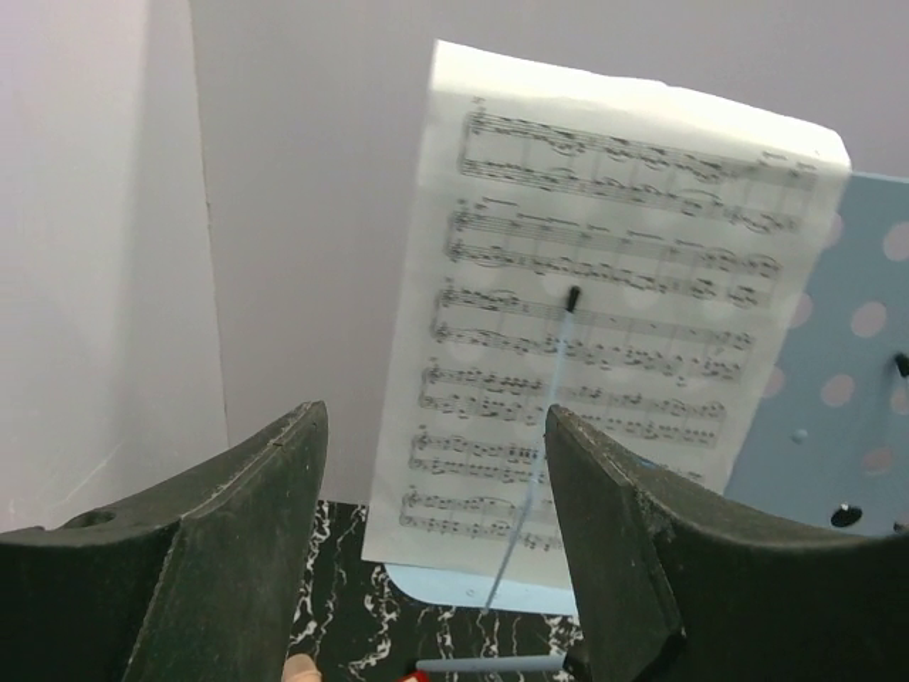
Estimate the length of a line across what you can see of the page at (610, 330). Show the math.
Real size ~ 20.2 cm
Edges: (399, 300), (775, 355)
Size in the image = sqrt((775 - 399)**2 + (355 - 300)**2) = 380 px
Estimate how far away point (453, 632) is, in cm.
78.5
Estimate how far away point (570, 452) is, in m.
0.119
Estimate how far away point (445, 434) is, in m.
0.318
